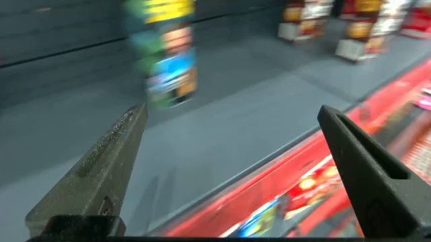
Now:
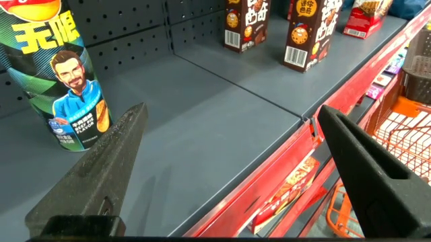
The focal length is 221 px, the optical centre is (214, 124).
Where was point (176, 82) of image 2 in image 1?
[238, 64]
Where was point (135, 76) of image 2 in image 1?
[201, 57]
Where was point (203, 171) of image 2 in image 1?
[268, 131]
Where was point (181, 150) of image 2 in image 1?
[248, 114]
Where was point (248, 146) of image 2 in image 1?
[305, 117]
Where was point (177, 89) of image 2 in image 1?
[239, 70]
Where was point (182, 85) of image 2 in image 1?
[243, 67]
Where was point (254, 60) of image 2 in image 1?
[307, 51]
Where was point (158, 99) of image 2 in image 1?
[223, 76]
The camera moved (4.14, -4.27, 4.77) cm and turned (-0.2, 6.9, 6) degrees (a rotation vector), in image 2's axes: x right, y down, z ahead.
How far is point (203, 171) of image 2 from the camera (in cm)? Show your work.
Same point in image 1: (268, 131)
Lens distortion: small
Corrected for the turn = (268, 131) rotated by (0.2, -6.9, -6) degrees = (241, 126)
Disparity in y = 126 - 171 = -45 px
Pixels from centre = 126 - 124 = 2 px
Depth = (focal length * move down - pixels from centre * move ahead) / disparity = (221 * (-4.27) - 2 * 4.77) / (-45) = (-943.67 - 9.54) / (-45) = -953.21 / (-45) = 21.2 cm
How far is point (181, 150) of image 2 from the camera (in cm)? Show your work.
Same point in image 1: (248, 114)
Lens distortion: small
Corrected for the turn = (248, 114) rotated by (0.2, -6.9, -6) degrees = (220, 111)
Disparity in x = 220 - 181 = 39 px
Pixels from centre = 220 - 214 = 6 px
Depth = (focal length * move right - pixels from centre * move ahead) / disparity = (221 * 4.14 - 6 * 4.77) / 39 = (914.94 - 28.62) / 39 = 886.32 / 39 = 22.7 cm
